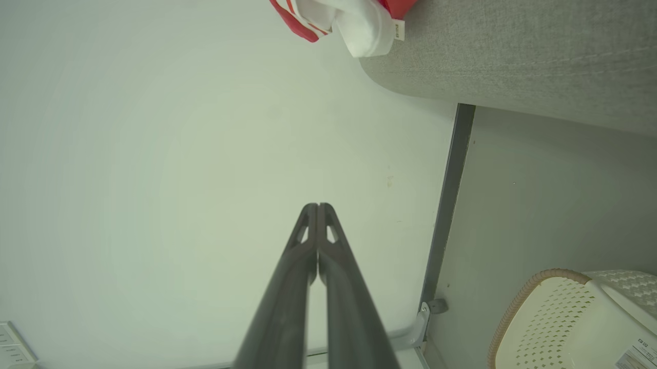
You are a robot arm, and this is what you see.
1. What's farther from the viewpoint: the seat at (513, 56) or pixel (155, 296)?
pixel (155, 296)
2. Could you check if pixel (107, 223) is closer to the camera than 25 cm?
Nope
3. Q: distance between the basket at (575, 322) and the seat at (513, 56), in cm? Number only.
51.1
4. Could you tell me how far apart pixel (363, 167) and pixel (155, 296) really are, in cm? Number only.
66.5
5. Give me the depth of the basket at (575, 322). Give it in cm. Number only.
42.4
